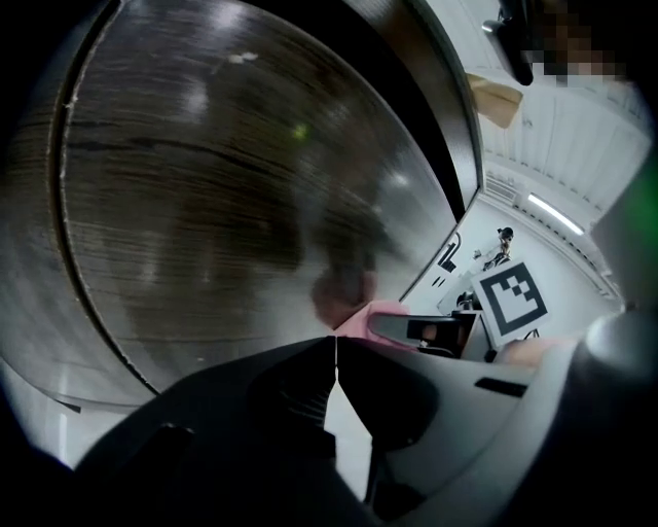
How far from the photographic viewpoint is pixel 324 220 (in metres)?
0.090

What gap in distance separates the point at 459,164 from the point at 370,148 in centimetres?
12.3

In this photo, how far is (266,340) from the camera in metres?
0.136

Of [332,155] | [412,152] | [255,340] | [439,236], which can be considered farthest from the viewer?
[439,236]

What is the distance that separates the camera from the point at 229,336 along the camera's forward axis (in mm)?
107

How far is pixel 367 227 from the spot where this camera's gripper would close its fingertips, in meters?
0.082

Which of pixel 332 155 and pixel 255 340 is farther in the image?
pixel 255 340

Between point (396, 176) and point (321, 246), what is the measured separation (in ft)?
0.236

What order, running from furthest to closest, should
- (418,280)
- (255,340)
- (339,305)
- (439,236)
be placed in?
(418,280), (439,236), (339,305), (255,340)

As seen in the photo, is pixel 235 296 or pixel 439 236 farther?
pixel 439 236

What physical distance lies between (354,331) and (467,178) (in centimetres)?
24.5

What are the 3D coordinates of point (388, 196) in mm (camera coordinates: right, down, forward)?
(41, -49, 103)

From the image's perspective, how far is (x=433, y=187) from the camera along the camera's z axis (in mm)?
124

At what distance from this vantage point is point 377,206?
0.342 ft

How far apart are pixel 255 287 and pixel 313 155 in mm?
83

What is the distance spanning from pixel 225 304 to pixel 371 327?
0.168 m

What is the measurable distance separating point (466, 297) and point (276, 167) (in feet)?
0.739

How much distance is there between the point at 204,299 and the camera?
78 millimetres

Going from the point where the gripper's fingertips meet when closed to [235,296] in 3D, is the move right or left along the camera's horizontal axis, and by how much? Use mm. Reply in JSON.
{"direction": "left", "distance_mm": 69}

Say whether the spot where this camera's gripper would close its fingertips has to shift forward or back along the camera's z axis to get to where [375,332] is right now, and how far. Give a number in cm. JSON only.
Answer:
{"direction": "forward", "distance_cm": 7.3}

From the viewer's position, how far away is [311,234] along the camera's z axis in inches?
3.60

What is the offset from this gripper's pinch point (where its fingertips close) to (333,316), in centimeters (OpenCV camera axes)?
(-0.6, 0.6, 6.1)

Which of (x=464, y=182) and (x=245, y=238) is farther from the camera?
(x=464, y=182)

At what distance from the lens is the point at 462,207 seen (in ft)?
0.606

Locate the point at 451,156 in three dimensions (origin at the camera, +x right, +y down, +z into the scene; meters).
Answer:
(0.110, -0.098, 0.105)

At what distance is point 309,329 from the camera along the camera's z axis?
163 mm

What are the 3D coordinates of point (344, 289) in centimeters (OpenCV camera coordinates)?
(1.3, 2.5, 14.8)
